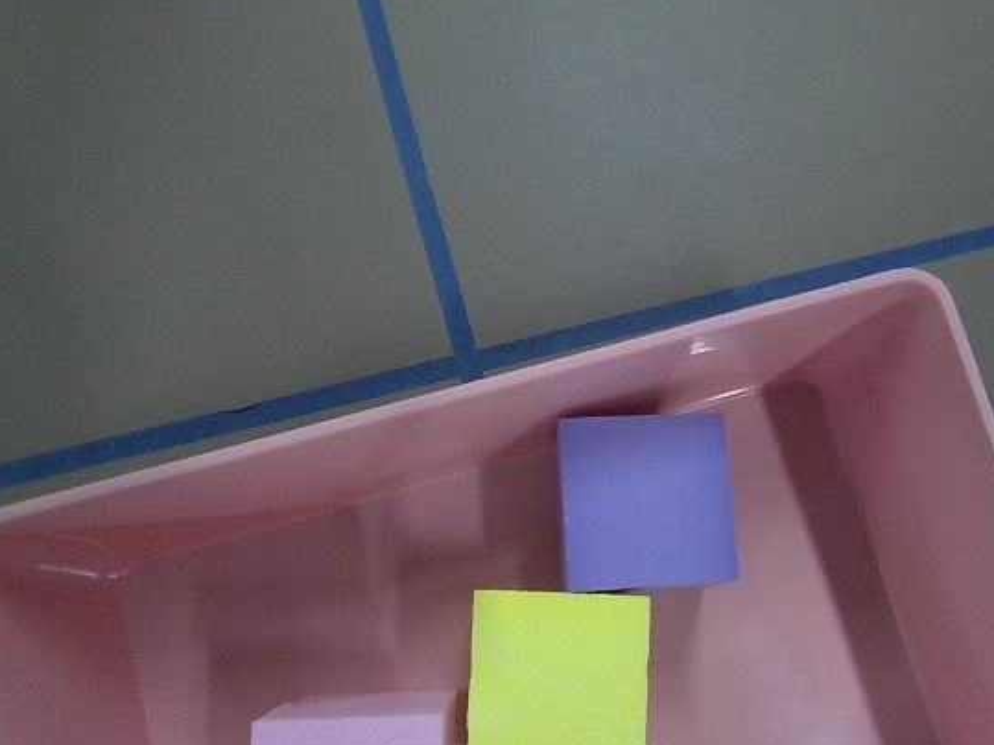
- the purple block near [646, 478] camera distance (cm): 30.1
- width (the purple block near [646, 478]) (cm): 5.9
